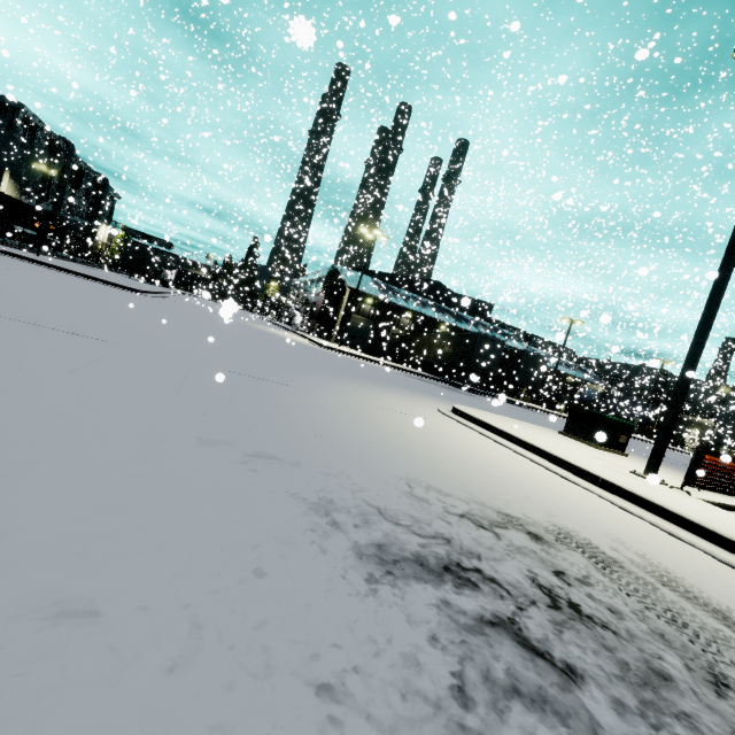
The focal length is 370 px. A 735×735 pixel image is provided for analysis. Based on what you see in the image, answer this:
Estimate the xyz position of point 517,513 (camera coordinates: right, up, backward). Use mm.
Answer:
(1586, -1549, -3889)

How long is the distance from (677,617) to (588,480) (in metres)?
4.21

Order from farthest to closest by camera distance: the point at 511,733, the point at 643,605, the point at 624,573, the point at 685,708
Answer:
the point at 624,573 > the point at 643,605 > the point at 685,708 > the point at 511,733

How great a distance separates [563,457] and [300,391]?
5.27 m

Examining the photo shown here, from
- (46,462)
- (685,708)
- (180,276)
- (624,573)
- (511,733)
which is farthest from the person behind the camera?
(180,276)

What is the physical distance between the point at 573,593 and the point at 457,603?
1125 millimetres

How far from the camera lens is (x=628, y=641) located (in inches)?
88.8

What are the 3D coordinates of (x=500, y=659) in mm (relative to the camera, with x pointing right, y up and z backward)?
(636, -1400, -1761)

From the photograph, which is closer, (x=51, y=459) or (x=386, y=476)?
(x=51, y=459)

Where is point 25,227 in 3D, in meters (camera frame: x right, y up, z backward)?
(-34.51, 14.10, -37.12)

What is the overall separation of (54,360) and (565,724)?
17.8ft

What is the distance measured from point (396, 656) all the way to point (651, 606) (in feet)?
7.81

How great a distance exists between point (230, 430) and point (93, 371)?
1.92m

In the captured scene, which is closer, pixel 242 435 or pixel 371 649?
pixel 371 649

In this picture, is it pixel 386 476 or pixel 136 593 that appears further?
pixel 386 476

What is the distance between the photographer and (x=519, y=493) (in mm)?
4727

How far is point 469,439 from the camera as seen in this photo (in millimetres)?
7602

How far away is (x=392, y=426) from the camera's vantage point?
6.43 metres

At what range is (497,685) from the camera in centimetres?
161

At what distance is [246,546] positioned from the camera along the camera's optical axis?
2.01 meters

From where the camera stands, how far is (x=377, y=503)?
3076 millimetres

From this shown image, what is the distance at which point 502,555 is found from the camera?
2.83 meters

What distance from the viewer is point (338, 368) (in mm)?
14422
